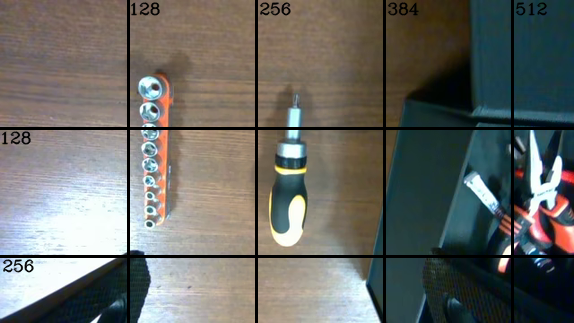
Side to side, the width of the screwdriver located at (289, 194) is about 24 millimetres.
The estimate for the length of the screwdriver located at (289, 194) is 107 millimetres.
